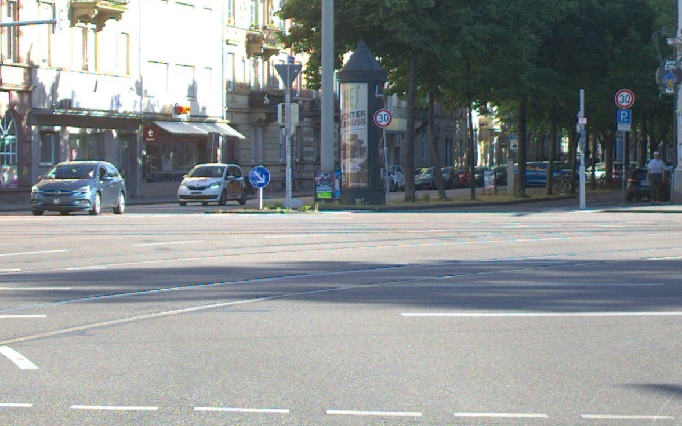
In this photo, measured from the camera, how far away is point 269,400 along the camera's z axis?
1140 centimetres

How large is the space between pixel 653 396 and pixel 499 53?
62826 mm

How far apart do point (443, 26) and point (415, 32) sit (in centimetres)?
142

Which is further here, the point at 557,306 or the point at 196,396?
the point at 557,306

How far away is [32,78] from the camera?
74863 millimetres

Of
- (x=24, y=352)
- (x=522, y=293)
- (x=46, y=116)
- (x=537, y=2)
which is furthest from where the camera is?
(x=46, y=116)

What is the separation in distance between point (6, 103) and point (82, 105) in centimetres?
616

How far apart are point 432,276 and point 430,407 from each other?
34.0ft

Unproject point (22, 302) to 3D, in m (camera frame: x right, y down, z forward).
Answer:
(-2.88, 0.81, 17.96)

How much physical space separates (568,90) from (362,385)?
6844cm

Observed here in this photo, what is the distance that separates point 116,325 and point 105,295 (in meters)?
3.15

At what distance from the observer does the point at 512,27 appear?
68.7m

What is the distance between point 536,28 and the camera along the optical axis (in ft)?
250

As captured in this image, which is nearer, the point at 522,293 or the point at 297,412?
the point at 297,412

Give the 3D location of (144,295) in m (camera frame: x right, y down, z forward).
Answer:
(-1.87, 0.79, 18.97)

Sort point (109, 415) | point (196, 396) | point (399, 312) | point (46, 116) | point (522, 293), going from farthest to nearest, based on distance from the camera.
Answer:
1. point (46, 116)
2. point (522, 293)
3. point (399, 312)
4. point (196, 396)
5. point (109, 415)

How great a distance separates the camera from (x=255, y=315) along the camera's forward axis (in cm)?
1678

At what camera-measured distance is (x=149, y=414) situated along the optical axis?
10.8 meters

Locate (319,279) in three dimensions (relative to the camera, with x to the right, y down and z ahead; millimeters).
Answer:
(-234, 698, 21147)

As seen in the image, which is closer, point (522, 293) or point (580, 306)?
point (580, 306)

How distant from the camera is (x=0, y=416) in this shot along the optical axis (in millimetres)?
10600

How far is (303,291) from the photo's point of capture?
1948 centimetres

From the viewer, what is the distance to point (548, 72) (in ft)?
260
